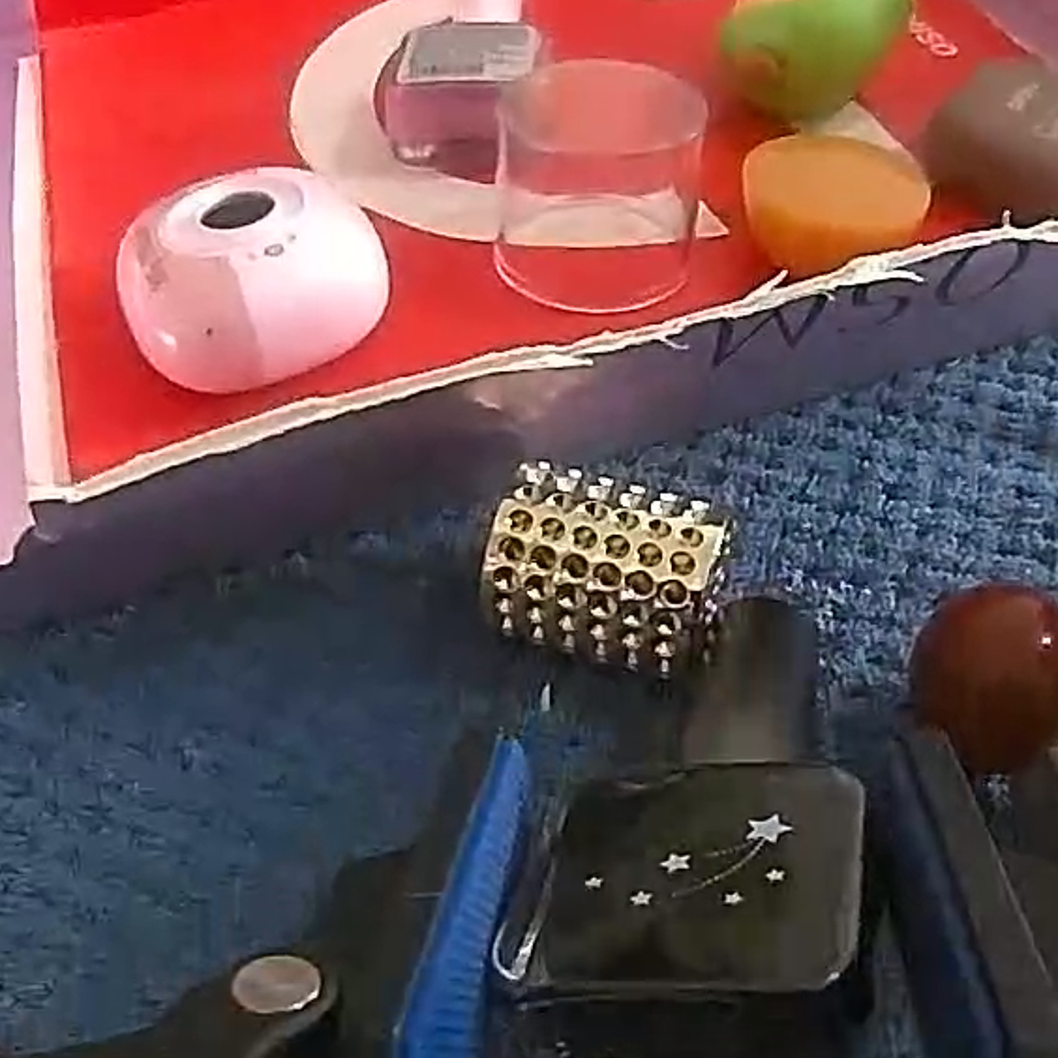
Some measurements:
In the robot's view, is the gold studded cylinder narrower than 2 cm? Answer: no
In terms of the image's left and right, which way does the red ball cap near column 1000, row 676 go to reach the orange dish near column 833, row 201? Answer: left
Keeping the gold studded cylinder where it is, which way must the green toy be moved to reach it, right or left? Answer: left
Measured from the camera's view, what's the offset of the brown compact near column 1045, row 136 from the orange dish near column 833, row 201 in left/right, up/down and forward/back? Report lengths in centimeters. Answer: 5.0 right, then 2.2 up, then 2.2 forward
